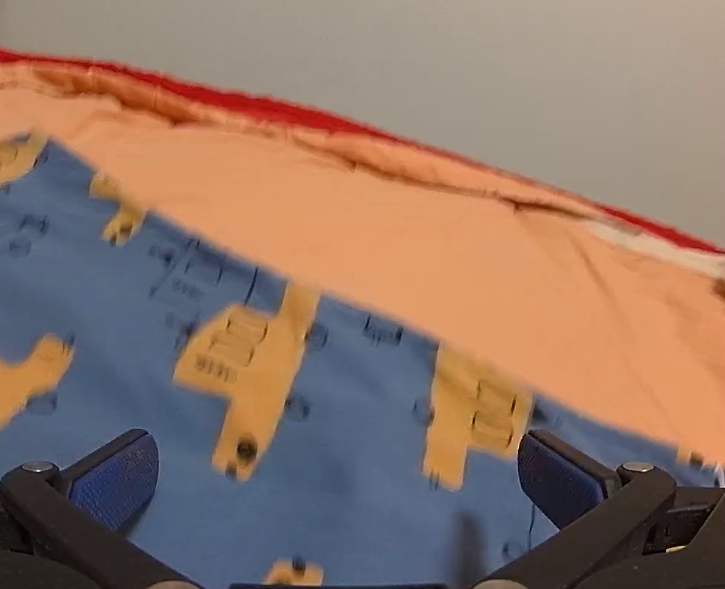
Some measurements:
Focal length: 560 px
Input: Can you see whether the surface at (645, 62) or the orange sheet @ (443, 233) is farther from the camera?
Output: the surface at (645, 62)
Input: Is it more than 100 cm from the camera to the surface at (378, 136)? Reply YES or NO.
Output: NO
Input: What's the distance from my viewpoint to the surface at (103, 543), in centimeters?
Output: 6.3 cm
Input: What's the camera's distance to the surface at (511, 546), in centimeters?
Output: 16.4 cm
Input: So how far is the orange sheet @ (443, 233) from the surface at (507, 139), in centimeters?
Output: 114.9 cm
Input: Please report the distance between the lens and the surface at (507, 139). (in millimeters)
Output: 1412 mm
